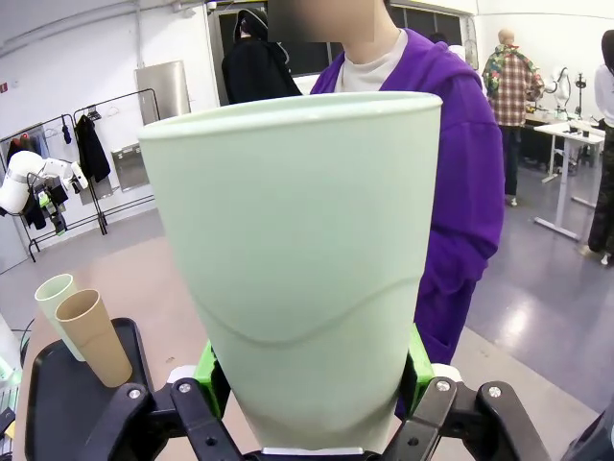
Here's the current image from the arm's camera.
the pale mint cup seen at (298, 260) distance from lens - 6.8 centimeters
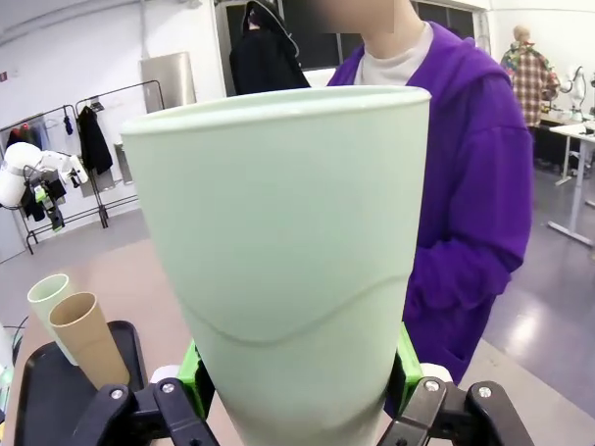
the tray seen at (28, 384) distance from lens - 48.0 centimeters
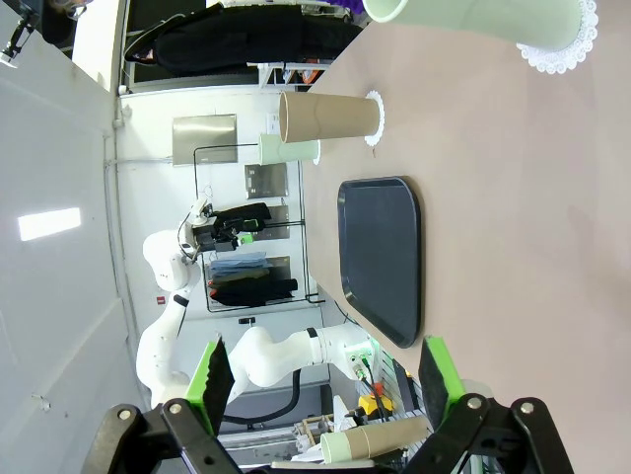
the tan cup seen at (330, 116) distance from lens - 54.2 centimeters
